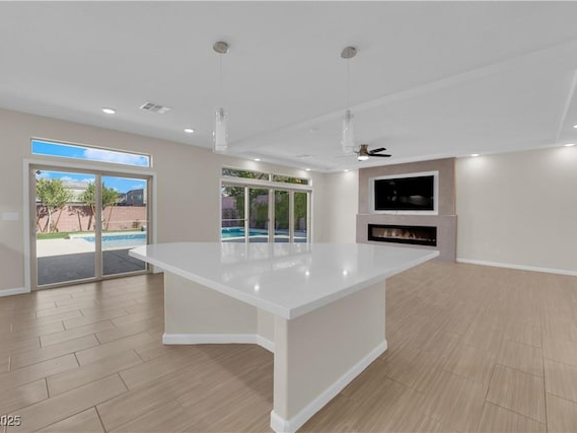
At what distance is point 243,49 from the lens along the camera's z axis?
2229mm

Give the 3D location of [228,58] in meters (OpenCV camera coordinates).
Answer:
(-0.52, -1.38, 2.37)

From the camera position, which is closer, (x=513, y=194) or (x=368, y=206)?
(x=513, y=194)

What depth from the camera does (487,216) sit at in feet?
19.5

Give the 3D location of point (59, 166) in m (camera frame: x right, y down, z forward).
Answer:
(-3.46, -0.75, 4.08)

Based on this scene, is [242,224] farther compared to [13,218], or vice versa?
[242,224]

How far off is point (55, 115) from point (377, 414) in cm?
513

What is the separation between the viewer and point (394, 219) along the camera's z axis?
724 cm

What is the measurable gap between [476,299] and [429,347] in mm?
1831

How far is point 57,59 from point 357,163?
6.44m

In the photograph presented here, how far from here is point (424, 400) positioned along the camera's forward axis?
173cm

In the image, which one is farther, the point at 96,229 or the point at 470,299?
the point at 96,229

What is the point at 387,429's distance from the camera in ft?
4.88

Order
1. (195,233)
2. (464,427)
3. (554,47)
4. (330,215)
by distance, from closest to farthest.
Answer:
(464,427) < (554,47) < (195,233) < (330,215)

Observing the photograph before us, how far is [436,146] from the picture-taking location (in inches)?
214

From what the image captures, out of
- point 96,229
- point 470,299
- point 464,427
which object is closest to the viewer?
point 464,427

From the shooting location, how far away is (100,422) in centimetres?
153

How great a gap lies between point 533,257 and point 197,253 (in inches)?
254

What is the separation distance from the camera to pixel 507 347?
2.40 m

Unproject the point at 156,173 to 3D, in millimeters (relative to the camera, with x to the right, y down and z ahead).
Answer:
(-2429, -786, 4983)

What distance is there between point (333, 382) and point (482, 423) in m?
0.84

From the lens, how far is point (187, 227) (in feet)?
17.9

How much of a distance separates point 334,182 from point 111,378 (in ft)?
25.3
